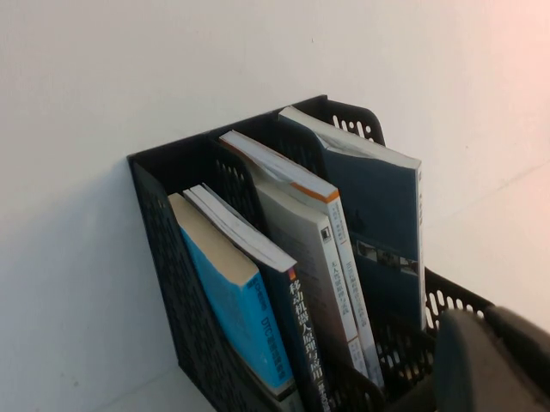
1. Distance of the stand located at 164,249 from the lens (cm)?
49.2 cm
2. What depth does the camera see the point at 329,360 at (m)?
0.492 m
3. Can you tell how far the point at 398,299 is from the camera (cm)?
54.4 cm
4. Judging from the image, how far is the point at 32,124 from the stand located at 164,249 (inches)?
6.2 in
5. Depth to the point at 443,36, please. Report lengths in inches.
28.7 in
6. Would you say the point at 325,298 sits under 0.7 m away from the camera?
yes
